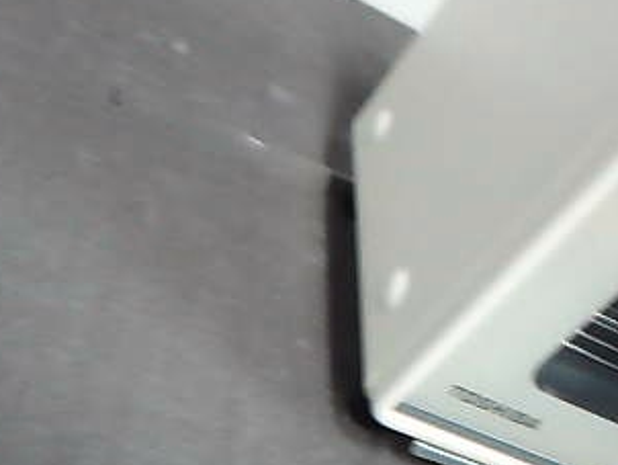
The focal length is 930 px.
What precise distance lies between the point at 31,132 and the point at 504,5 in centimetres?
21.1

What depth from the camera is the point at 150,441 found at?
32.7 cm

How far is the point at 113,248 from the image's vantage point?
1.275 ft

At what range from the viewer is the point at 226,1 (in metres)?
0.614

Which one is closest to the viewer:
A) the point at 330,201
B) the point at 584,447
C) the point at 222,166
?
the point at 584,447

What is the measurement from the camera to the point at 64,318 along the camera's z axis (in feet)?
1.137

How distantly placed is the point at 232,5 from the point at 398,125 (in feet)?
0.704

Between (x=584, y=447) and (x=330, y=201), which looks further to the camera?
(x=330, y=201)

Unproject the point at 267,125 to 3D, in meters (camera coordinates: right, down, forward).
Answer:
(-0.024, -0.060, 0.528)

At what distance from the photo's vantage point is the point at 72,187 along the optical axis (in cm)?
40.3

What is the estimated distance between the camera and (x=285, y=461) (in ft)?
1.162

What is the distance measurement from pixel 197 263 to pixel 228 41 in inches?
8.29

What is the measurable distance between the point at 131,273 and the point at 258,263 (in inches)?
2.79

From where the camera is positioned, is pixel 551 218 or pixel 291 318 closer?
pixel 551 218

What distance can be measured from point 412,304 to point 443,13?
0.164 m

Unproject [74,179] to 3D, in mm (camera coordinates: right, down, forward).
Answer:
(-103, -23, 408)

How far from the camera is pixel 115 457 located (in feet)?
1.030

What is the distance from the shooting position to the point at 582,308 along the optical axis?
31.9 cm

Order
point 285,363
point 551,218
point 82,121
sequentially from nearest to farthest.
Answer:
point 551,218 < point 285,363 < point 82,121

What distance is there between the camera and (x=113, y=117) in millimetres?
456

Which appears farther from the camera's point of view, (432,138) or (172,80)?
(172,80)

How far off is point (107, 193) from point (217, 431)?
0.411ft

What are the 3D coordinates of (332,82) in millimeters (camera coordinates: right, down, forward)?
(15, -97, 611)
